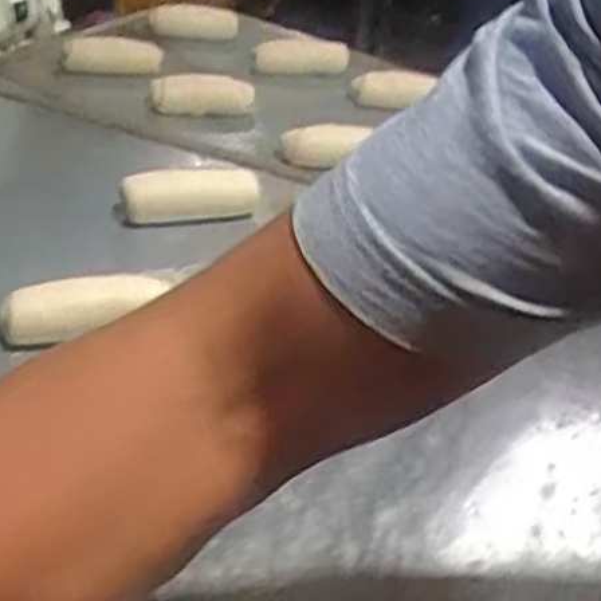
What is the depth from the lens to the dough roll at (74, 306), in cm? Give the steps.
Edges: (0, 323), (173, 285)
Physical span across the view ~ 10.3 cm
Apparent span = sqrt((173 - 0)**2 + (323 - 285)**2) = 177 px
Focal length ~ 880 px
Depth = focal length * physical span / apparent span = 880 * 10.3 / 177 = 51.2 cm
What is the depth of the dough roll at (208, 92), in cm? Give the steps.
Edges: (149, 94), (255, 94)
Physical span across the view ~ 10.1 cm
Apparent span = 255 - 149 = 106 px
Depth = focal length * physical span / apparent span = 880 * 10.1 / 106 = 83.8 cm
